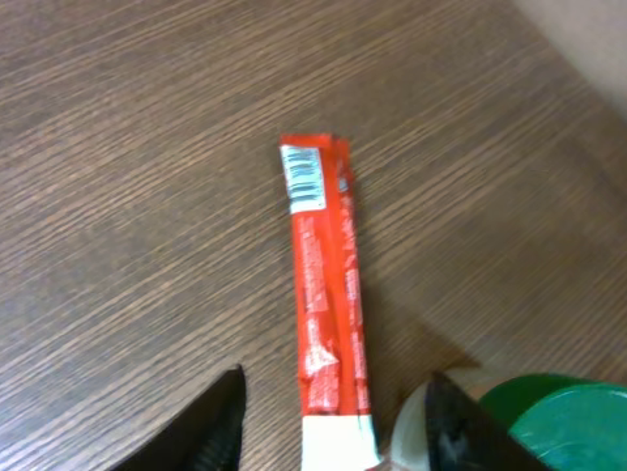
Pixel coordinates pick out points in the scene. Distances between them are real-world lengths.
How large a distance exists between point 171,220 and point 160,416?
0.081 m

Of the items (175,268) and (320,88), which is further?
(320,88)

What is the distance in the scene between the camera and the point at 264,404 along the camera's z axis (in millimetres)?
175

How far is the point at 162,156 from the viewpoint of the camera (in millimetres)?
200

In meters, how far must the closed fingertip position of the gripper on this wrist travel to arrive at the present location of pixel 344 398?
0.080

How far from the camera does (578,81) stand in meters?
0.232

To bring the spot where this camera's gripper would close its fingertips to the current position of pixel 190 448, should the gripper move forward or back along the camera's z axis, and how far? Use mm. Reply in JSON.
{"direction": "back", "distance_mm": 33}

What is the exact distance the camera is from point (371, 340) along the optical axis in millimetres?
185

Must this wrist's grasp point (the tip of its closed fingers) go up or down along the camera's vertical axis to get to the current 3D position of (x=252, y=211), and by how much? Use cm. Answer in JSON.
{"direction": "up", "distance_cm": 4.6}

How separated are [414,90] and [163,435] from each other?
20.3cm

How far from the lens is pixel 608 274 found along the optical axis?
0.202 metres

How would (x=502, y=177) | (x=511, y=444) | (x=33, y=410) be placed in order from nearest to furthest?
(x=511, y=444) → (x=33, y=410) → (x=502, y=177)

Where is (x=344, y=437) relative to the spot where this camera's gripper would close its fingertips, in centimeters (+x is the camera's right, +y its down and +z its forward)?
(0.7, 4.5, 7.1)

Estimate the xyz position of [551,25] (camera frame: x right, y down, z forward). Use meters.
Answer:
(0.137, -0.121, 0.235)

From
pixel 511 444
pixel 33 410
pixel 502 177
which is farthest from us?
pixel 502 177

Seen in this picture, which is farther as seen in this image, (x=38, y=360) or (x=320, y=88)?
(x=320, y=88)

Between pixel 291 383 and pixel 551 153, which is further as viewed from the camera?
pixel 551 153

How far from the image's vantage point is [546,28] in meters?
0.237

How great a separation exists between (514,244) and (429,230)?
4.3 cm

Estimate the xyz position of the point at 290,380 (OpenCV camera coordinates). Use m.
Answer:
(-0.009, 0.061, 0.178)

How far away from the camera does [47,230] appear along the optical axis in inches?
7.35

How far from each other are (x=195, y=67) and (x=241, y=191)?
7.0cm

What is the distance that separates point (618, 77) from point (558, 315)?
0.447 feet

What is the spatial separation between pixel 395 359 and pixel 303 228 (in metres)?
0.070

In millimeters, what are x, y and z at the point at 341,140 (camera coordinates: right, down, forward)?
(14, -46, 204)

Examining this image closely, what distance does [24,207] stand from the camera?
0.188m

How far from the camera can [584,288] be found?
0.652 ft
